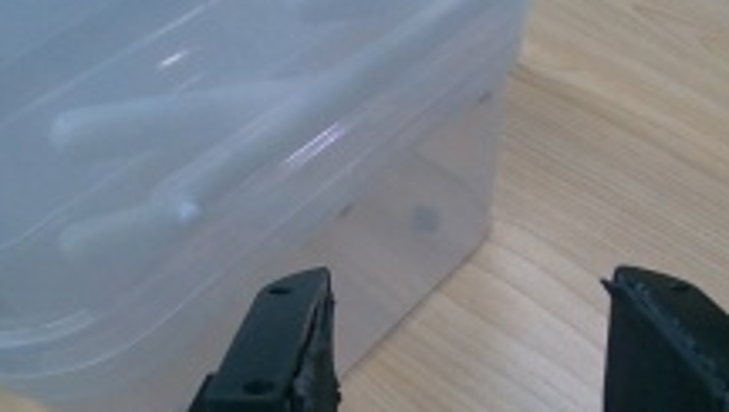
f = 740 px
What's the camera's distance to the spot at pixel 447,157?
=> Depth: 23.5 cm.
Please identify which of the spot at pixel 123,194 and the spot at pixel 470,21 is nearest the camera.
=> That's the spot at pixel 123,194.
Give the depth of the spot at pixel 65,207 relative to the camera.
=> That's 14.5 cm.
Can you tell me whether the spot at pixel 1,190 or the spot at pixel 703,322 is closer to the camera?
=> The spot at pixel 703,322 is the nearer one.
